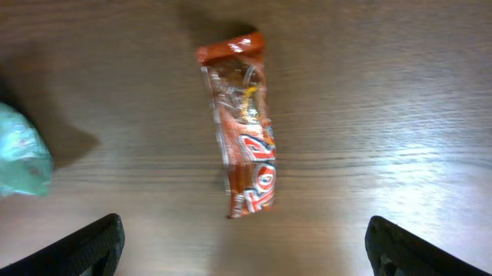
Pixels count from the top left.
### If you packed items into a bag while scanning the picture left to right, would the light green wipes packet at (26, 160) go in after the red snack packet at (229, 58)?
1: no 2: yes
1

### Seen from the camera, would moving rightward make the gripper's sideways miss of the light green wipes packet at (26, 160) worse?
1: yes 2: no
1

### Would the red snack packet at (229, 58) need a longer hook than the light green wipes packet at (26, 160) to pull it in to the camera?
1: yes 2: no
2

